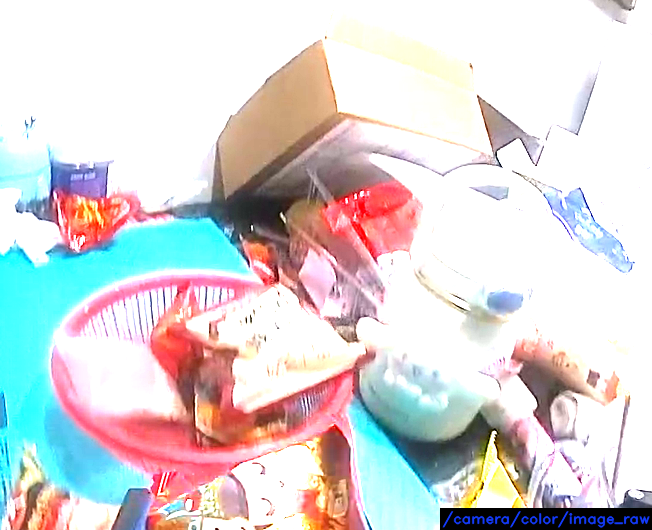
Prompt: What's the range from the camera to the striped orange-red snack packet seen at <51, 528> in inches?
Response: approximately 7.2 inches

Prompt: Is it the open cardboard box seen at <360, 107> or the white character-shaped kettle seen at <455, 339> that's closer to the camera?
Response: the white character-shaped kettle

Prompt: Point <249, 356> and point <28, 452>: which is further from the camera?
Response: point <249, 356>

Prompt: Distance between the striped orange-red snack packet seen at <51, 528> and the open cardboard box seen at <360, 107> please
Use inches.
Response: approximately 16.6 inches

